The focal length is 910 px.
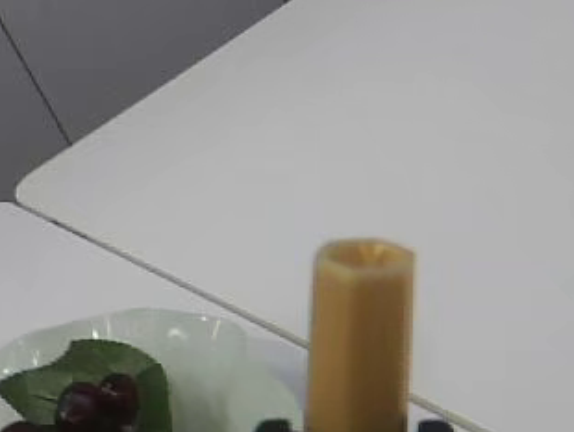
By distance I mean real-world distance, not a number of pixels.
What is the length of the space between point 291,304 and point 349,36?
13.72 inches

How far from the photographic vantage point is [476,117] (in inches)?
23.81

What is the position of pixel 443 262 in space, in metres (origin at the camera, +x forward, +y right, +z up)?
(0.494, 0.086, -0.025)

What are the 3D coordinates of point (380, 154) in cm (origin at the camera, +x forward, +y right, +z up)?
(60.9, 6.3, 4.1)

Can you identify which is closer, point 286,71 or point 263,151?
point 263,151

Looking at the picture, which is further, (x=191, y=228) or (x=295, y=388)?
(x=191, y=228)

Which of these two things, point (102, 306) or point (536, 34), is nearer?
point (102, 306)

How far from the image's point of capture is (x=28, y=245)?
0.67m

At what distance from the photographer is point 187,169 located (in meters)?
0.69

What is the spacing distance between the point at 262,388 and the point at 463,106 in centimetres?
30.8

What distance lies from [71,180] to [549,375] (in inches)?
17.67

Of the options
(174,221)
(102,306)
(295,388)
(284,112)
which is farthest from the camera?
(284,112)

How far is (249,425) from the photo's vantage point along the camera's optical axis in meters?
0.39

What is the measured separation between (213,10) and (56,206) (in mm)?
674

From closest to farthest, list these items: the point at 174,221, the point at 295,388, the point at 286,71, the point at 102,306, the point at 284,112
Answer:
1. the point at 295,388
2. the point at 102,306
3. the point at 174,221
4. the point at 284,112
5. the point at 286,71

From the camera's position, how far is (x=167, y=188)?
0.67m

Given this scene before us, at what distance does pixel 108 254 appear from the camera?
0.62 m

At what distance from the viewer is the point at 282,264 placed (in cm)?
54.4

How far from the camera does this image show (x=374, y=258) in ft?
0.33

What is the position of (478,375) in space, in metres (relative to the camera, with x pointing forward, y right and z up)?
(0.417, 0.090, -0.074)

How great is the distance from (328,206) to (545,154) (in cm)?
13.8

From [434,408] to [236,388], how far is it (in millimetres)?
91

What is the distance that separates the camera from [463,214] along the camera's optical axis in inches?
20.60
